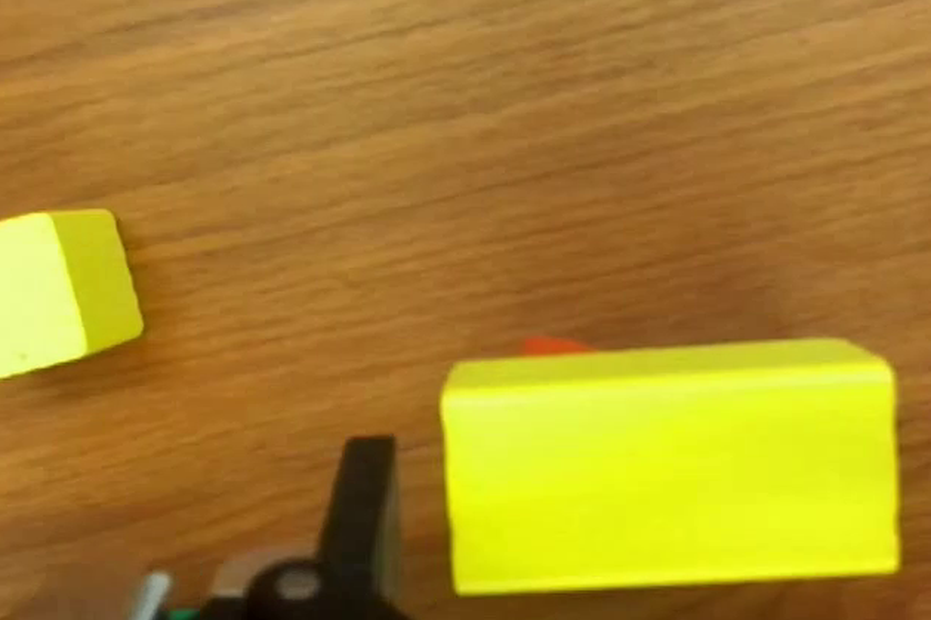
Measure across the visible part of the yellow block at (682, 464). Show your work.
True span ≈ 6.5 cm
Endpoints: (444, 477), (897, 454)
Span in the image = sqrt((897 - 444)^2 + (477 - 454)^2) = 454 px
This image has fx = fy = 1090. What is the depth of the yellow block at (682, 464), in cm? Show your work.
Depth = focal length * true span / span in the image = 1090 * 6.5 / 454 = 15.6 cm
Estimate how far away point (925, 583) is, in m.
0.235
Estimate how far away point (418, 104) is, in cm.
22.7
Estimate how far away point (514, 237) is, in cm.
22.9
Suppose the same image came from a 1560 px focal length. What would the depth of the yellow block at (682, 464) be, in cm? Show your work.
Depth = focal length * true span / span in the image = 1560 * 6.5 / 454 = 22.3 cm
